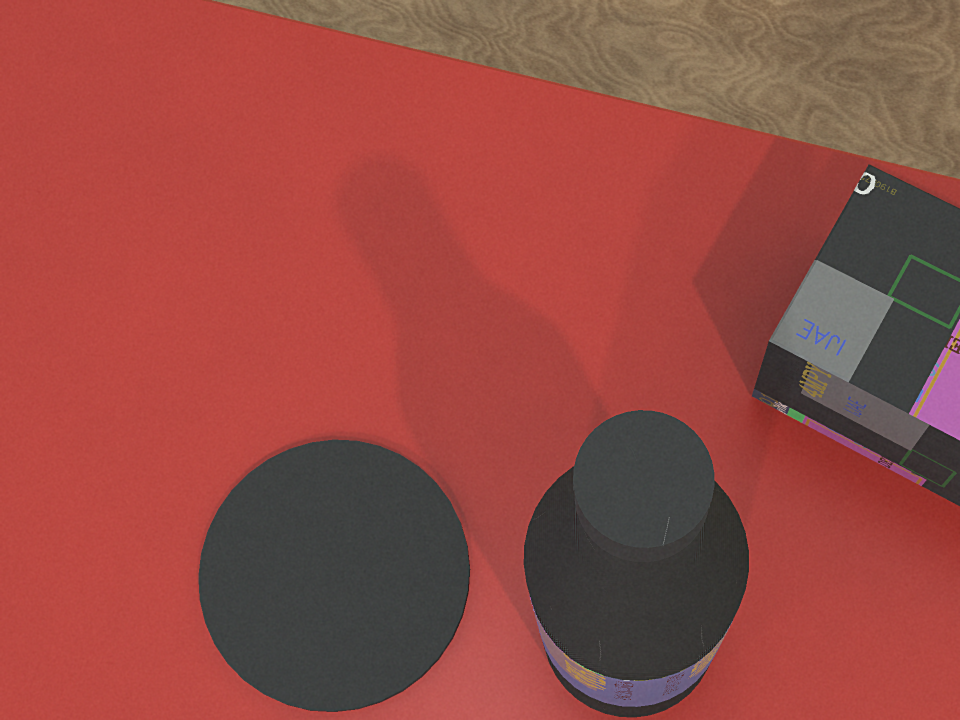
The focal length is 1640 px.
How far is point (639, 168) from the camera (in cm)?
61.8
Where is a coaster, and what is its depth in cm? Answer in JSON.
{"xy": [334, 575], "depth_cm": 57.7}
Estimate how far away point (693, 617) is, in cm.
41.2
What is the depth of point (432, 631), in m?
0.57
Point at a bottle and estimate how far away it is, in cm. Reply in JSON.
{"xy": [635, 566], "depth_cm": 36.7}
